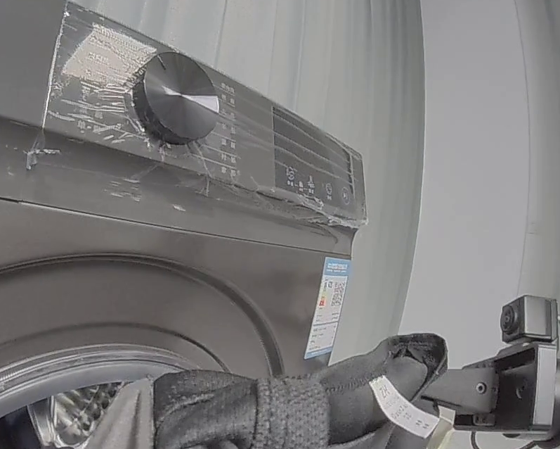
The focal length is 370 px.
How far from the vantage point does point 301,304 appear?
1.207 feet

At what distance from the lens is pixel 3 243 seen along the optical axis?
0.477 feet

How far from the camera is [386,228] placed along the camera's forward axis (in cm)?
210.0

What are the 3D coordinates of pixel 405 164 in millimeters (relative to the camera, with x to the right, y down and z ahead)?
(772, -349, 2275)

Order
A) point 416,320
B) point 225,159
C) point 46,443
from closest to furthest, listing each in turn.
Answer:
point 225,159 < point 46,443 < point 416,320

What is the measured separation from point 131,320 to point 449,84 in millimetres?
2847

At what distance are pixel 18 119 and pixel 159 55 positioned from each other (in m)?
0.096

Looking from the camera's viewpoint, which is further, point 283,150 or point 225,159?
point 283,150

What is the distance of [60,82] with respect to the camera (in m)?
0.154

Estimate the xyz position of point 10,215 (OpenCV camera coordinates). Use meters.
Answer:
(-0.130, -0.002, 0.147)

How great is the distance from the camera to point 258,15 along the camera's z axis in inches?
42.98

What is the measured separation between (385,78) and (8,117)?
211.4cm

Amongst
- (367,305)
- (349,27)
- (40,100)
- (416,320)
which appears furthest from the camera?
(416,320)

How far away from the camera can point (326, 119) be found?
4.809 feet

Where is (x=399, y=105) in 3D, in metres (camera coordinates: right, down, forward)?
(0.734, -0.676, 2.166)

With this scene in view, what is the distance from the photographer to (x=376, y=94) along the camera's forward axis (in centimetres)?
186.8

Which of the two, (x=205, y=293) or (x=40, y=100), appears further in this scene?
(x=205, y=293)

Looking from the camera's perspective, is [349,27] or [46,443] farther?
[349,27]

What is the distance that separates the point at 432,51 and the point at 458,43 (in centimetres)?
20.2

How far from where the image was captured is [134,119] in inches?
7.54

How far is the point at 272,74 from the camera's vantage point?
3.812ft

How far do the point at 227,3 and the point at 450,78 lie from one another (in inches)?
82.65

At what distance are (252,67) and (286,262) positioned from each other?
0.912m
